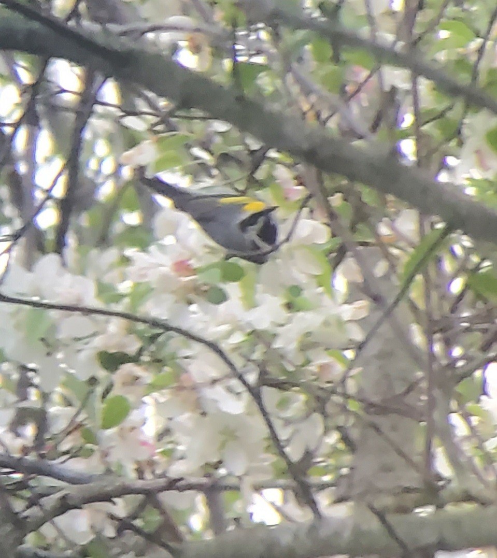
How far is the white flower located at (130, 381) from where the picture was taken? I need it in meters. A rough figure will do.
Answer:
It's roughly 0.78 m from the lens.
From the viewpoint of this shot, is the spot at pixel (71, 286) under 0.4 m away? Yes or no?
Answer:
No
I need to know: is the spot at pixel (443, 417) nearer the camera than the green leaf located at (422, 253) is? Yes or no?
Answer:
No
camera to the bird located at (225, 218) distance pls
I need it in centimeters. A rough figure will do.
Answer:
Its depth is about 84 cm.
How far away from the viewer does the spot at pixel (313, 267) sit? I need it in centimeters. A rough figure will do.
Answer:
Around 79 cm.
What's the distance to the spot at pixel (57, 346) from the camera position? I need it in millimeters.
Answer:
The camera is 777 mm from the spot at pixel (57, 346).
